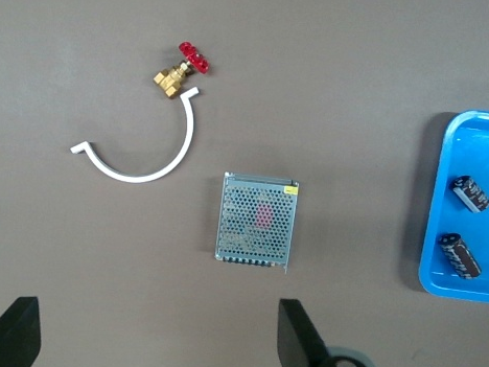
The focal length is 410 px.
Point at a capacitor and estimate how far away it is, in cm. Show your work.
Location: (474, 192)
Opposite edges: (456, 178), (484, 209)
Apparent size = √((484 − 456)² + (209 − 178)²) = 42 px
Physical size ≈ 5.6 cm
Distance = focal length × physical size / apparent size = 410 × 5.6 / 42 = 54.7 cm
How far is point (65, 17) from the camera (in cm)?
57.6
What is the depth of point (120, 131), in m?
0.590
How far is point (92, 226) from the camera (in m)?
0.608
